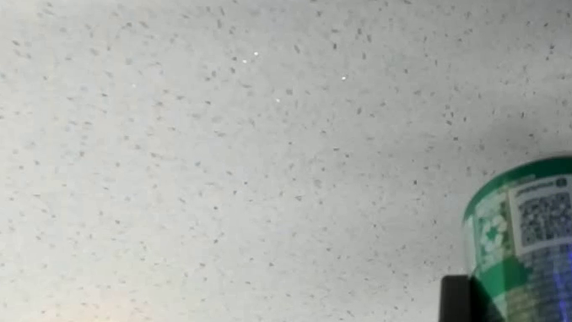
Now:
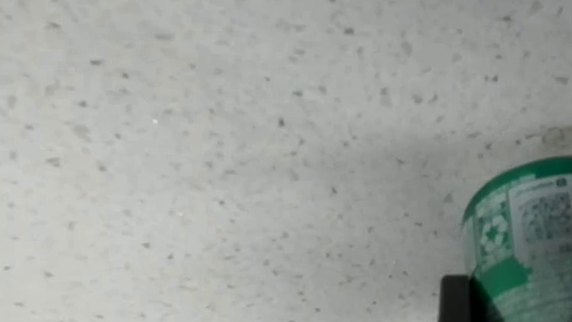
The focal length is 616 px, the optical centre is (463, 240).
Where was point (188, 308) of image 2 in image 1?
[338, 293]
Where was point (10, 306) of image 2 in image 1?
[243, 284]
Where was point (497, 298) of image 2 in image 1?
on the gripper
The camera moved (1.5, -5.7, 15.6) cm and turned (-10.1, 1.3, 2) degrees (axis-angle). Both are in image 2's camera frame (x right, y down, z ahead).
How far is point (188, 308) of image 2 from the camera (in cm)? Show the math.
In image 1: (338, 293)
Lens distortion: small
With the camera's turn undone = (338, 293) rotated by (10.1, -1.3, -2) degrees = (323, 189)
Shift in x = 323 - 188 = 135 px
Pixels from centre = 323 - 463 = -140 px
Depth = (focal length × move right - pixels from centre × move ahead) / shift = (616 × 1.5 - (-140) × 15.6) / 135 = (924 - (-2184)) / 135 = 3108 / 135 = 23.0 cm
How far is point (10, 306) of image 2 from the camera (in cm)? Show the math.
In image 1: (243, 284)
Lens distortion: small
With the camera's turn undone = (243, 284) rotated by (10.1, -1.3, -2) degrees = (226, 183)
Shift in x = 226 - 10 = 216 px
Pixels from centre = 226 - 463 = -237 px
Depth = (focal length × move right - pixels from centre × move ahead) / shift = (616 × 1.5 - (-237) × 15.6) / 216 = (924 - (-3697.2)) / 216 = 4621.2 / 216 = 21.4 cm
